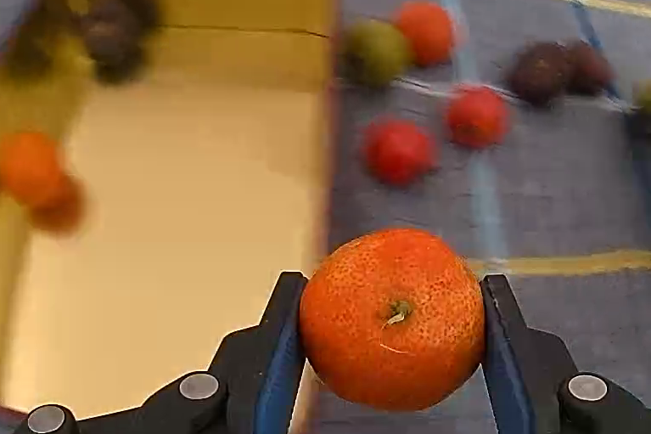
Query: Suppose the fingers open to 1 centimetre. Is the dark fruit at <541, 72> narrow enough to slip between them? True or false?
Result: false
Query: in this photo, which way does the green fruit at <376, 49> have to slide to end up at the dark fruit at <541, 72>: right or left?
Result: right
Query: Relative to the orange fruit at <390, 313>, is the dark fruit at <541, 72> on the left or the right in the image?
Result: right
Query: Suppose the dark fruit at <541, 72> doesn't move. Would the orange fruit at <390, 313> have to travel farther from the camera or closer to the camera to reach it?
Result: farther
